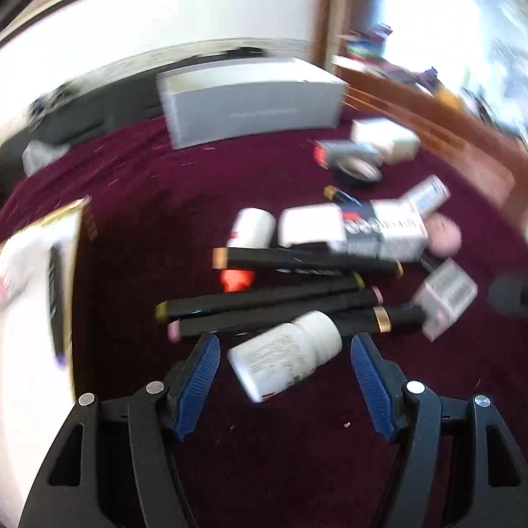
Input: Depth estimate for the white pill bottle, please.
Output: ~11.9 centimetres
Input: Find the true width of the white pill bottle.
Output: ~3.2 centimetres
